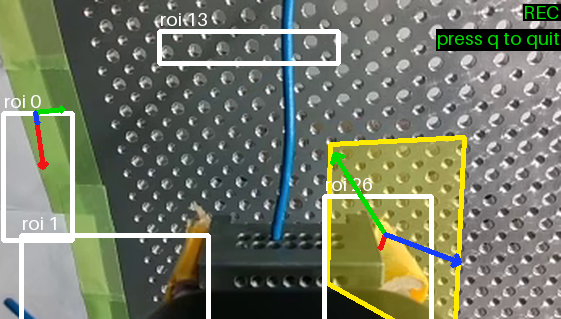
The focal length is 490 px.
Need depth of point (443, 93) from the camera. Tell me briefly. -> Roughly 32.6 centimeters.
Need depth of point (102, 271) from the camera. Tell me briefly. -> It's 42.2 centimeters away.
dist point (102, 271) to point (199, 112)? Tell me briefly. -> That's roughly 17.6 centimeters.
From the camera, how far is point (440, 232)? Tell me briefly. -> Its depth is about 36.5 centimeters.
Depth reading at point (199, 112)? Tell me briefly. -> Close to 35.4 centimeters.
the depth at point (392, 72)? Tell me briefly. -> Maybe 32.5 centimeters.
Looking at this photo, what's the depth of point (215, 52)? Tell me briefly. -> Looks like 33.5 centimeters.
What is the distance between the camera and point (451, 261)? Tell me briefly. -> It's about 37.3 centimeters away.
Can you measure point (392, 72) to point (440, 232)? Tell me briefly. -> Close to 12.8 centimeters.
